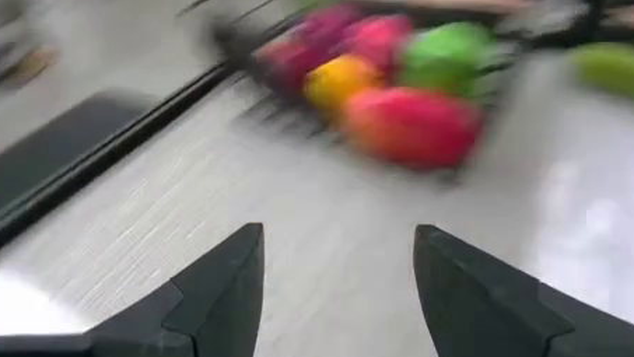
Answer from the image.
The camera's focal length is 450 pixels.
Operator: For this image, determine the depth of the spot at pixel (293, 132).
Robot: It's roughly 450 millimeters from the lens.
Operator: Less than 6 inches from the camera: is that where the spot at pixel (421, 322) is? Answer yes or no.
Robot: No
